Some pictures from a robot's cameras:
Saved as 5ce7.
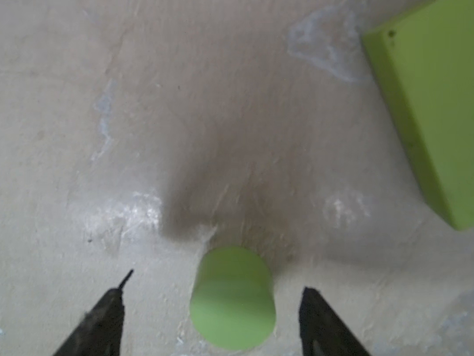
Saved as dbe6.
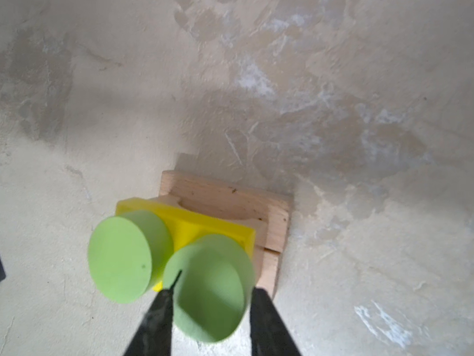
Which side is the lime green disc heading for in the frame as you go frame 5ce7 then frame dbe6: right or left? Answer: left
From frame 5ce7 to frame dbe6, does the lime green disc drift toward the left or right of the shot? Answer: left
